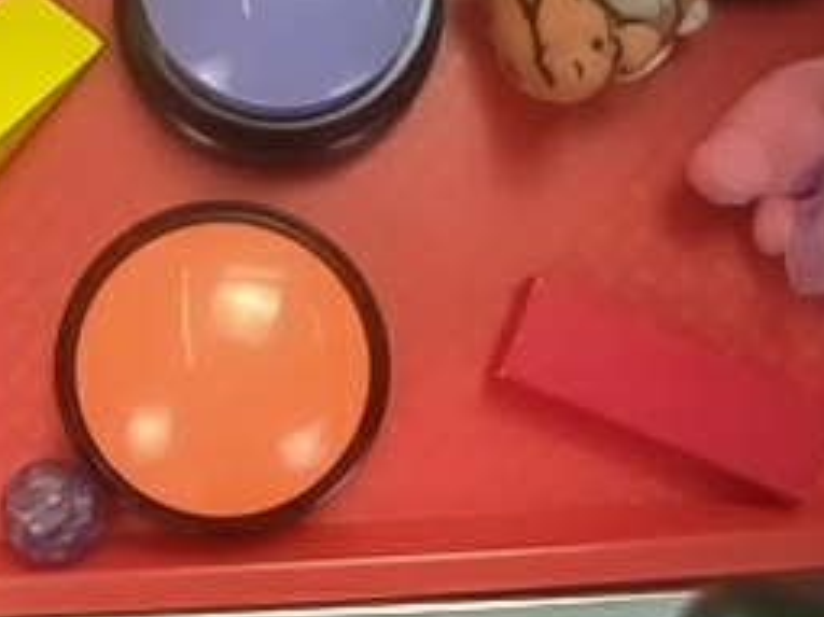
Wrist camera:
Question: Between the orange button at (224, 363) and the image centre, which has the smaller pixel x-coordinate, the centre or the object? Format: JSON
Answer: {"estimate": "the object"}

Question: To look directly at the tiger, should a person facing the camera head-on turn left or right? Format: JSON
Answer: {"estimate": "left"}

Question: Which direction, right or left, is a sideways-moving arm going if it passes over the tiger before the orange button at (224, 363)? Format: JSON
Answer: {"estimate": "left"}

